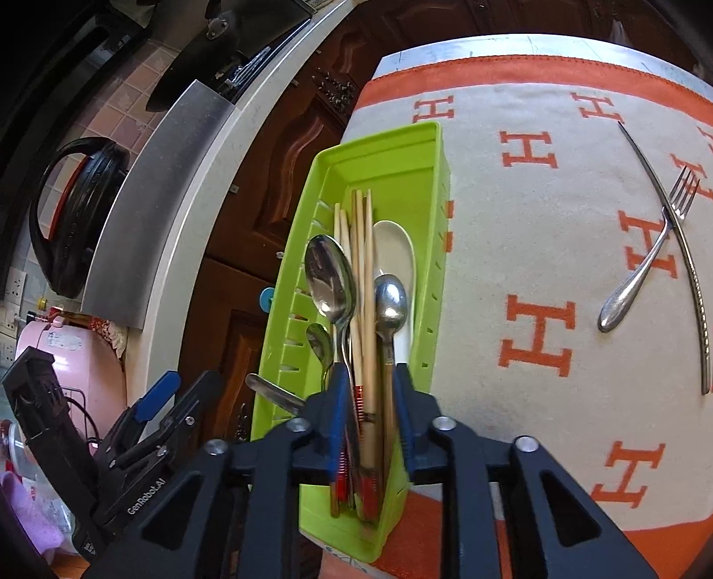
**Which is at a greater distance from the camera, the spot at (456, 440) or the large metal spoon at pixel (330, 275)?**
The large metal spoon at pixel (330, 275).

**the camera and the spot at (148, 339) more than 10 centimetres apart?**
Yes.

**Which object, the spot at (231, 347) or the green tray at pixel (392, 146), has more distance to the camera?**
The spot at (231, 347).

**how far away is the large metal spoon at pixel (330, 275) from the green tray at pixel (392, 146)**
11.9 centimetres.

**Compare the depth of the spot at (367, 508) and the spot at (160, 382). Which is farther?**
The spot at (160, 382).

**What distance separates the spot at (231, 347) from the spot at (148, 339)?**
12.4 centimetres.

